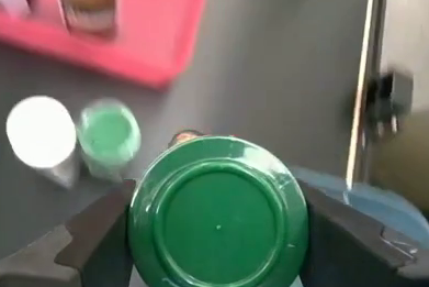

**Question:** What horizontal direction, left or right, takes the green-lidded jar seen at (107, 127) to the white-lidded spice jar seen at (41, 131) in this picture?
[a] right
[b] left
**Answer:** b

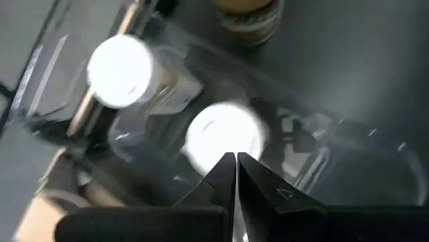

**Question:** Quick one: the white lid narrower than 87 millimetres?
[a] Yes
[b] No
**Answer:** a

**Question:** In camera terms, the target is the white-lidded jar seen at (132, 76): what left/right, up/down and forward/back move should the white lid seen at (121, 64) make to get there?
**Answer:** right 7 millimetres, then down 8 millimetres, then forward 0 millimetres

